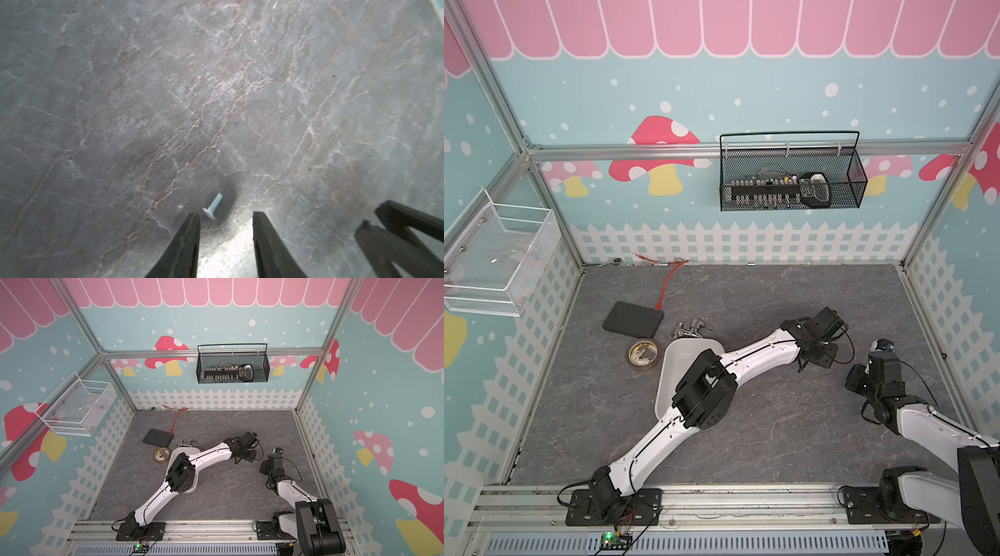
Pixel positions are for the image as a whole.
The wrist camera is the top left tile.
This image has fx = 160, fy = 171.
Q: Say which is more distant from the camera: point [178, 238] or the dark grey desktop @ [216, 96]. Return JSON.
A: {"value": "dark grey desktop @ [216, 96]"}
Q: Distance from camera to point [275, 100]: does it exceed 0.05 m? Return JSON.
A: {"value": true}
